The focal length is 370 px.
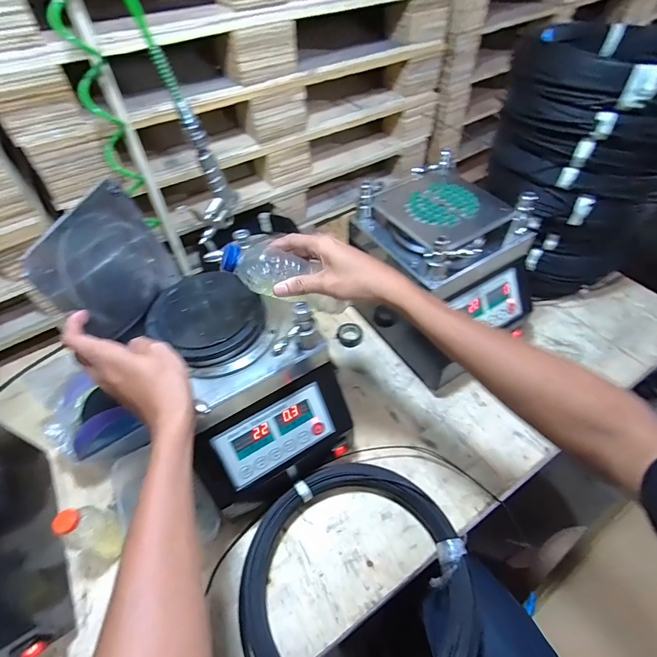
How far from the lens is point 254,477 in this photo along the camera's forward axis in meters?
0.50

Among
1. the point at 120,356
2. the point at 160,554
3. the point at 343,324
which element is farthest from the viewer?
the point at 343,324

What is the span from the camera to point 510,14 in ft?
3.93

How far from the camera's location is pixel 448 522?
0.53 m

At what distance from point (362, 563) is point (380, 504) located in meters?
0.08

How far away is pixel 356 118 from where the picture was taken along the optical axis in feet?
3.31

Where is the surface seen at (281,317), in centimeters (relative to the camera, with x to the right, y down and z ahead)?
(-6.4, -1.5, 50.3)

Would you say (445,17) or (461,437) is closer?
(461,437)

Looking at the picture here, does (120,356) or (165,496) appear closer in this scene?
(165,496)

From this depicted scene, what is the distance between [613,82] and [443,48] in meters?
0.66

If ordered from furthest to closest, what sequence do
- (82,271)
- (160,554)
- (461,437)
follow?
(461,437), (82,271), (160,554)

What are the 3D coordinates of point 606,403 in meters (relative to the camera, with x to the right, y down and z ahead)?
(0.238, 0.064, 0.318)

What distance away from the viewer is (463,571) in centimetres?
49.3

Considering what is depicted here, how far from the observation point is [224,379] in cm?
46.7

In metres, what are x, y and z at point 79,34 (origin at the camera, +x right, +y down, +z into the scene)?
(-0.380, -0.449, 0.567)

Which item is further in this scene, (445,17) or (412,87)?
(412,87)

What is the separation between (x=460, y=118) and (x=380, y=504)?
3.918ft

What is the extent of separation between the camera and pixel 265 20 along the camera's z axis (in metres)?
0.74

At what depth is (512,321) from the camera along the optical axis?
664mm

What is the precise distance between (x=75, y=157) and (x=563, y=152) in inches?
33.86

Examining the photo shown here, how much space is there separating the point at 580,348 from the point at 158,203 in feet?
2.98

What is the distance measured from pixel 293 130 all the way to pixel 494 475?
869mm

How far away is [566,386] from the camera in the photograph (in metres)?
0.34
